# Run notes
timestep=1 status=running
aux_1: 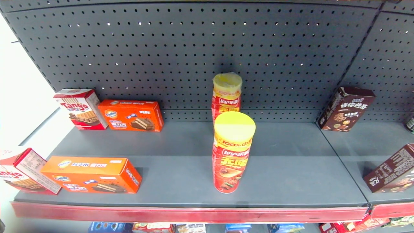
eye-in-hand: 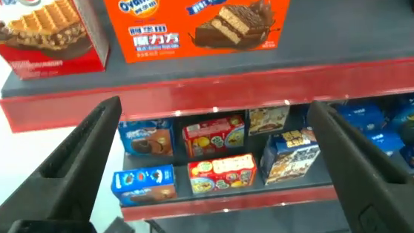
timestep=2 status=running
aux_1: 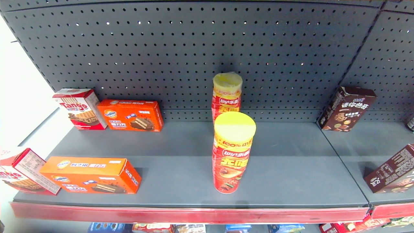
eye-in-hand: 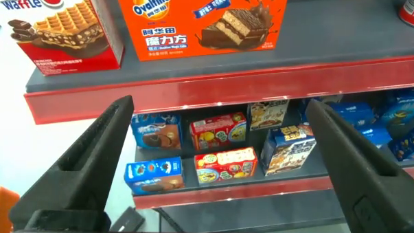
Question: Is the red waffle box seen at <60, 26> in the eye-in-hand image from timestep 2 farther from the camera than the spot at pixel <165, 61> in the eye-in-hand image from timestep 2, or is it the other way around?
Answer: spot at pixel <165, 61> in the eye-in-hand image from timestep 2

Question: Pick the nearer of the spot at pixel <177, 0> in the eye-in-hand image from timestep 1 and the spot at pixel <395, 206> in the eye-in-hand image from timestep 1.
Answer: spot at pixel <395, 206> in the eye-in-hand image from timestep 1

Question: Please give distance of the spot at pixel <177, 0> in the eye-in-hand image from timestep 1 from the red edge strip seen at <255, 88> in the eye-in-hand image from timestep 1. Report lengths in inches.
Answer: 5.3

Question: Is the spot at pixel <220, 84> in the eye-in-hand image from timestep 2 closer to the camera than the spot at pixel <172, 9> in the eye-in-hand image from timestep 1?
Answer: No

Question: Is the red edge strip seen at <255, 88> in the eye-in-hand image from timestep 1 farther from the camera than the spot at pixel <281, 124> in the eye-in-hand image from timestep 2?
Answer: No

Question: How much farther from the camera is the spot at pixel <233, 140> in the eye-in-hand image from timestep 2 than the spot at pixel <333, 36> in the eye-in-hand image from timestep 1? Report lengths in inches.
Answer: 14.6

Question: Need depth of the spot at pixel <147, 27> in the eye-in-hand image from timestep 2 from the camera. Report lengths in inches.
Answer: 10.6

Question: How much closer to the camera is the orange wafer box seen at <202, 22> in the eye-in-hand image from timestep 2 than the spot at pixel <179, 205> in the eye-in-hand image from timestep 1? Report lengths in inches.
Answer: 14.0

